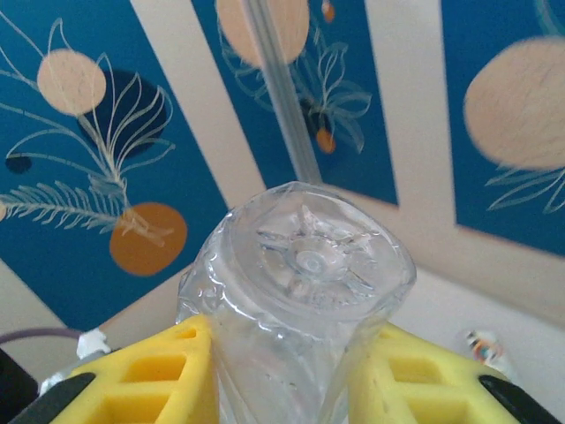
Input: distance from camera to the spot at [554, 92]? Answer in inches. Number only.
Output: 16.0
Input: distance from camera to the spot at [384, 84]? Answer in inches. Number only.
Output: 23.3
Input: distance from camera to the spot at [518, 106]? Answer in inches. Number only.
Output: 17.5
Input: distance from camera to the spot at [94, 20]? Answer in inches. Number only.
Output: 22.8
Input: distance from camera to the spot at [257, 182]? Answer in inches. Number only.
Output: 33.6
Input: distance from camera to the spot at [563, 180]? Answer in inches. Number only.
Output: 17.7
